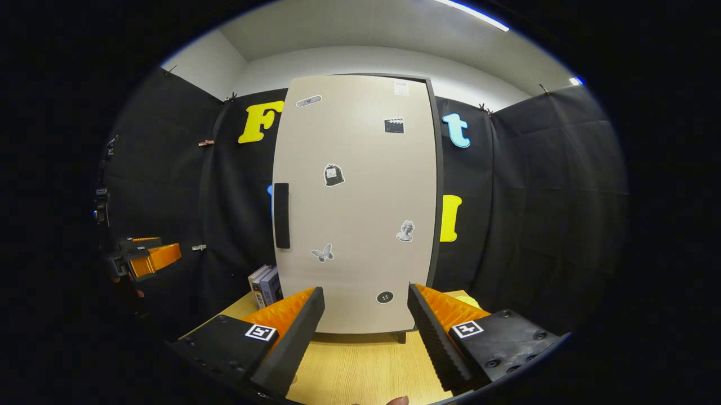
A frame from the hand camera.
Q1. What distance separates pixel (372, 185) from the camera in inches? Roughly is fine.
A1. 6 inches

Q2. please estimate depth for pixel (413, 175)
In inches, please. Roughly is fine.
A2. 6 inches

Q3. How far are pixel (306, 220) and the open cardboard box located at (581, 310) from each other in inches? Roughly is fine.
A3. This photo doesn't show any open cardboard box.

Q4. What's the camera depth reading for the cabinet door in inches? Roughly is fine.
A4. 6 inches

